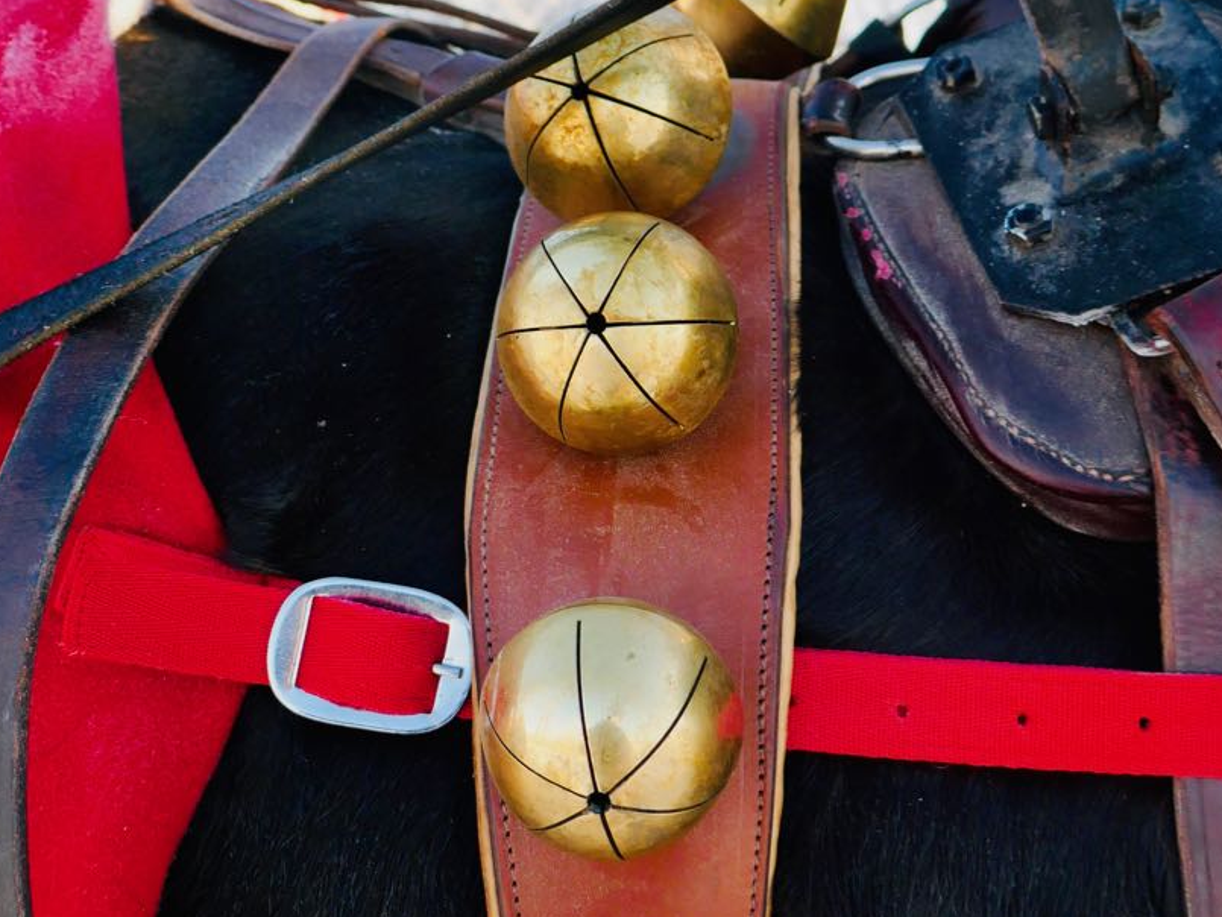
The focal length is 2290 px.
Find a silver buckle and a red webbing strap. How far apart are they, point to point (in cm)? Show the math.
Silver buckle: pixel (390, 603), depth ≈ 57.7 cm
Red webbing strap: pixel (826, 682), depth ≈ 56.7 cm
Gap in the image plane ≈ 11.1 cm
Depth gap = 57.7 - 56.7 = 1.0 cm
Total distance = sqrt(gap in the image plane^2 + depth gap^2) = sqrt(11.1^2 + 1.0^2) = 11.1 cm
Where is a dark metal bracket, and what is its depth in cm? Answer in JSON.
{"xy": [1084, 93], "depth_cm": 59.2}
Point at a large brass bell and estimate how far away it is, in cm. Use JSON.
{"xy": [609, 727], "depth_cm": 52.6}
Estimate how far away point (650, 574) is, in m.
0.57
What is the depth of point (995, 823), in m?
0.58
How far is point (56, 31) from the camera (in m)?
0.64
